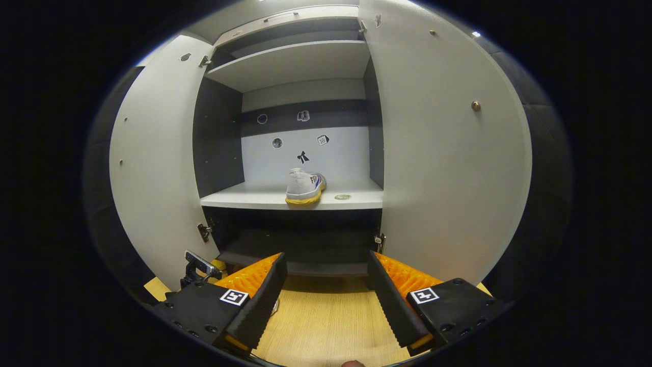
Operator: How much farther away does the point at (311, 147) sit than the point at (368, 76) in centimeters?
Robot: 19 cm
Operator: Give me the depth of the point at (327, 105). Use centimeters.
Robot: 51 cm
Operator: which one closer to camera, the point at (275, 224) or the point at (362, 65)?
Robot: the point at (362, 65)
